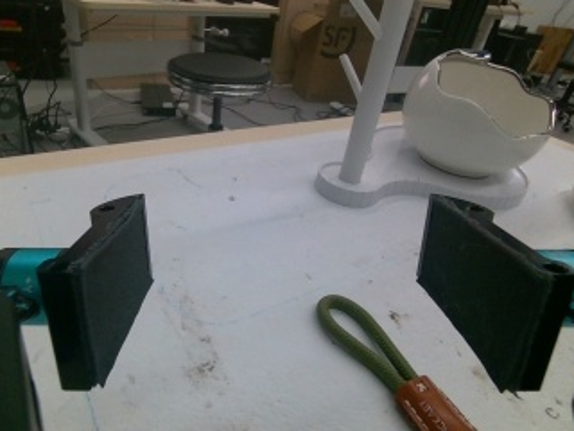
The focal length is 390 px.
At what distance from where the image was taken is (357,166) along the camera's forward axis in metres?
0.35

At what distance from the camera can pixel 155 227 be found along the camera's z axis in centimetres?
26.9

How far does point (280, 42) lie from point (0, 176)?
2.73 m

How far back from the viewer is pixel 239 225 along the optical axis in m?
0.29

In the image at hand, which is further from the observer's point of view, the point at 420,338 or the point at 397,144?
the point at 397,144

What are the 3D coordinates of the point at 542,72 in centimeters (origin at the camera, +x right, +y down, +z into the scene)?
(232.7, -130.8, 376.9)

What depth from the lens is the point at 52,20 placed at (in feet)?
6.62

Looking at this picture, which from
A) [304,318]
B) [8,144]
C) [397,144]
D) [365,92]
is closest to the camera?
[304,318]

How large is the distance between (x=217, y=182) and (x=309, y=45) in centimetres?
251.9

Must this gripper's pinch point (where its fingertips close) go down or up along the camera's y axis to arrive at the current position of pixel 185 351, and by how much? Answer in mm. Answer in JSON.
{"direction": "down", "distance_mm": 62}

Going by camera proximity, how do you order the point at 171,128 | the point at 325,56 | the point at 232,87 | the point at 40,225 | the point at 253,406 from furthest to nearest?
the point at 325,56 > the point at 171,128 > the point at 232,87 > the point at 40,225 > the point at 253,406

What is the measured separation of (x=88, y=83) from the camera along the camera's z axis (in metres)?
2.11

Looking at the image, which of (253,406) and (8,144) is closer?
(253,406)

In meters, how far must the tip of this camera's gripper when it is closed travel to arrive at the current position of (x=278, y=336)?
0.12

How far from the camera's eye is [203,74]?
3.367 feet

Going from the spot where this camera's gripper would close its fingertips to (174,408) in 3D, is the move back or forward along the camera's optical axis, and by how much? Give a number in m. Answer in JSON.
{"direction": "forward", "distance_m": 0.054}

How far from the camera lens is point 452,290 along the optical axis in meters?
0.10

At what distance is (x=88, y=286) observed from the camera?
6.8cm

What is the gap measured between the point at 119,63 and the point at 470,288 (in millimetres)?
1829

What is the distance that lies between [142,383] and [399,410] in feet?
0.40

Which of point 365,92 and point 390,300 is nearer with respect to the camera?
point 390,300

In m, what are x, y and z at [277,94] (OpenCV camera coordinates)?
(-0.074, -0.842, 2.702)

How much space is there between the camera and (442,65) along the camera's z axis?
39.2 centimetres

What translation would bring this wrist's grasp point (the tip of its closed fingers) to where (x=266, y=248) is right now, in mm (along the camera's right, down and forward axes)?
(-15, 17, 159)

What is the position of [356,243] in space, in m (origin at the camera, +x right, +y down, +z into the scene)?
(0.051, 0.021, 0.298)

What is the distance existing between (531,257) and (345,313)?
0.17m

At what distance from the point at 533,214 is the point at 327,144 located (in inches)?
8.44
